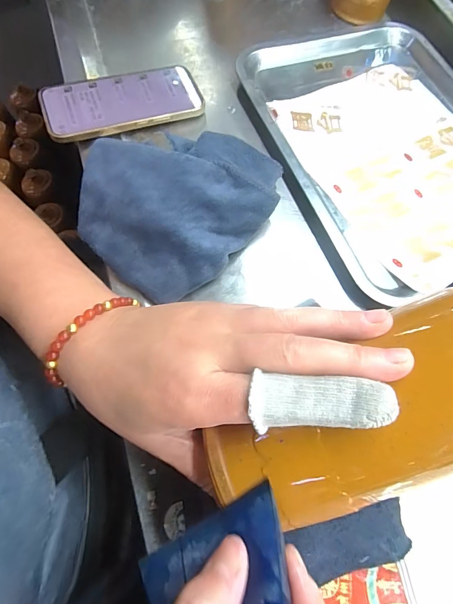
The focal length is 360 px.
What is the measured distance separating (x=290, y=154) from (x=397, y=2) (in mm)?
345

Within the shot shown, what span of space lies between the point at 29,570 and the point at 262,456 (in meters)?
0.125

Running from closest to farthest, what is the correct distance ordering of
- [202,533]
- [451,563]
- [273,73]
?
[202,533] → [451,563] → [273,73]

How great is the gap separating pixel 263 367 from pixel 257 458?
0.044 metres

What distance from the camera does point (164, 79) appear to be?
15.43 inches

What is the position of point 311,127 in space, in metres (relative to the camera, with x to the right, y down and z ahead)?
(0.099, -0.200, 0.389)

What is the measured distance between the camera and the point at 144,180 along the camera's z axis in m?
0.296

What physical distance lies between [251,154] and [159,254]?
0.137 metres

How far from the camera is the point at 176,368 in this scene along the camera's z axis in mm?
171

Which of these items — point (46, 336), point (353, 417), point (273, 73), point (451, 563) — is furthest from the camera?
point (273, 73)

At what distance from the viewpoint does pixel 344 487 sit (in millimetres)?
163

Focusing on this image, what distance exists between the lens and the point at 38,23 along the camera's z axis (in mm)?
1512

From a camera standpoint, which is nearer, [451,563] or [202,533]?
[202,533]

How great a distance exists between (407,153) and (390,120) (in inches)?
1.96

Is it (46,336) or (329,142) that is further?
(329,142)

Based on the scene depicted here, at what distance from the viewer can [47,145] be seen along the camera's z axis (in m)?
0.958

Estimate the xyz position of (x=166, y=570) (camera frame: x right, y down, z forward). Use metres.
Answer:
(-0.027, 0.128, 0.185)

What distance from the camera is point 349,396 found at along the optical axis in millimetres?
147

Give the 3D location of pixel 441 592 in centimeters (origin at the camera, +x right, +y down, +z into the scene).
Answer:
(14.5, 19.3, 23.8)

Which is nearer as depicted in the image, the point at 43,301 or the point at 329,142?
the point at 43,301

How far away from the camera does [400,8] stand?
18.10 inches

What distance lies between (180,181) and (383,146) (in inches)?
9.52

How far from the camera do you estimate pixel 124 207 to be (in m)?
0.305
